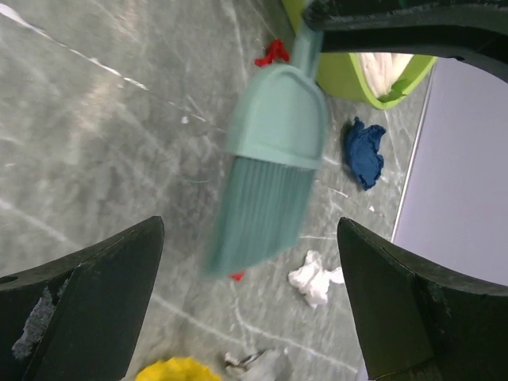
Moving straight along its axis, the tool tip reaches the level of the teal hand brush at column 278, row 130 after 53 millimetres.
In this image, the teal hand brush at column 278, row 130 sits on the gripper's right.
